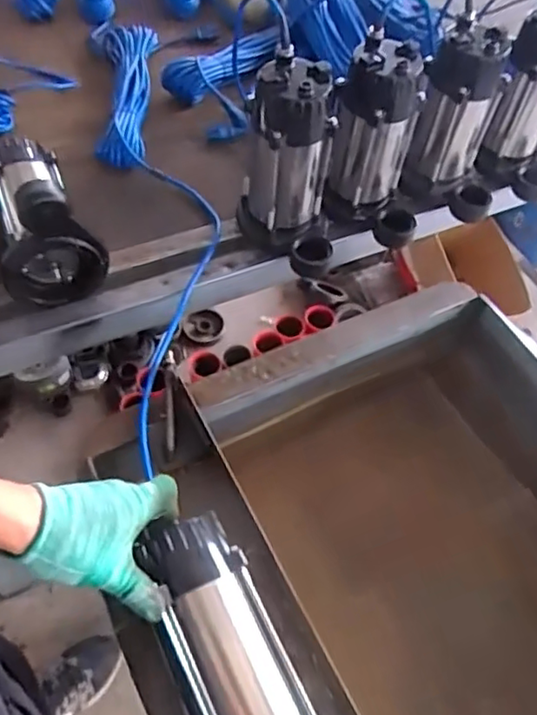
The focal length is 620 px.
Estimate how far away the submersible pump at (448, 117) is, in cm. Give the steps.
Edge pixels: (475, 20), (430, 204)
Actual size ≈ 26.4 cm
Size in the image = √((475 − 430)² + (204 − 20)²) = 189 px
Distance = focal length × actual size ÷ size in the image = 620 × 26.4 ÷ 189 = 86.6 cm
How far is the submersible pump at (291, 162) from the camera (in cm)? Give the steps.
Edge pixels: (290, 47), (266, 249)
Actual size ≈ 25.1 cm
Size in the image = √((290 − 266)² + (249 − 47)²) = 203 px
Distance = focal length × actual size ÷ size in the image = 620 × 25.1 ÷ 203 = 76.7 cm
